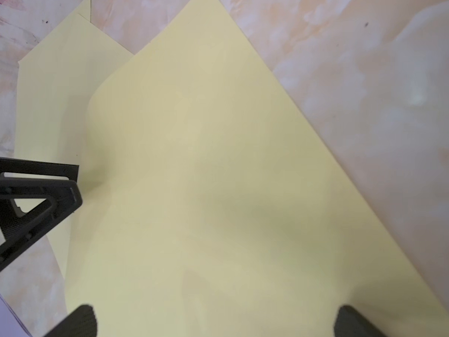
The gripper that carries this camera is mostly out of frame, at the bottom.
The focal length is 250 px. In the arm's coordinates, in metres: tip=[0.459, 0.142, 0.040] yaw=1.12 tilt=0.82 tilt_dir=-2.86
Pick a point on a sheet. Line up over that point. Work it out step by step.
Sheet: pixel (229, 235)
Going straight down, the gripper lands at: (252, 303)
Offset right in the image ≈ -0.013 m
Offset up in the image ≈ 0.029 m
Image right, in the arm's axes = (cos(yaw), sin(yaw)) = (cos(1.12), sin(1.12)) = (0.436, 0.900)
Image up, in the arm's axes = (-sin(yaw), cos(yaw)) = (-0.900, 0.436)
Move = offset right · image right + offset up · image up = -0.013 · (0.436, 0.900) + 0.029 · (-0.900, 0.436) = (-0.032, 0.001) m
Goal = tip + move = (0.459, 0.142) + (-0.032, 0.001) = (0.427, 0.143) m
Length of the move = √((-0.032)² + 0.001²) = 0.032 m
Already lined up (within 0.02 m)? 0.032 ≥ 0.02, so no
